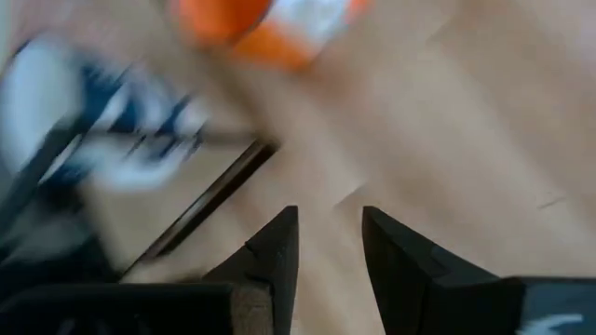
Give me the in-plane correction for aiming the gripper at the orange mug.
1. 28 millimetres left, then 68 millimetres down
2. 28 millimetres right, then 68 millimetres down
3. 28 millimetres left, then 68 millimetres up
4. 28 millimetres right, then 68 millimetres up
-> 3
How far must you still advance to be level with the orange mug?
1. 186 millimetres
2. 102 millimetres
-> 2
